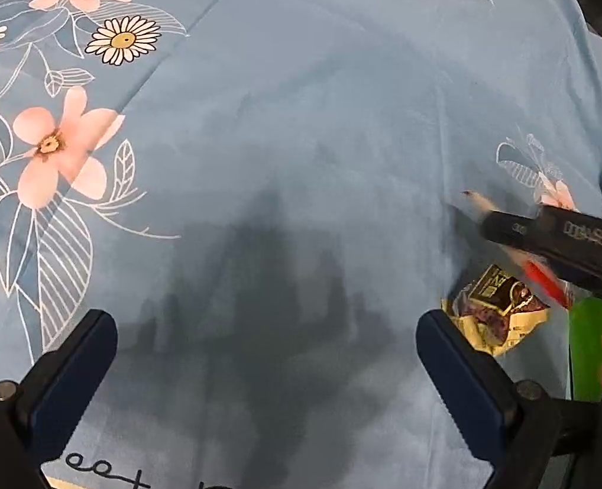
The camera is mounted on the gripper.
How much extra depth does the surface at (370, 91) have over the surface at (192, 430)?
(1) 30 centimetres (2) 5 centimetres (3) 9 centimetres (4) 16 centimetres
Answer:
4
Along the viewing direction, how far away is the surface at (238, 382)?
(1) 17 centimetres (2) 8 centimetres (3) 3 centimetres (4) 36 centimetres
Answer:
1
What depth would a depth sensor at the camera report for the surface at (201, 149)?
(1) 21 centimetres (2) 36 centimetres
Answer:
1
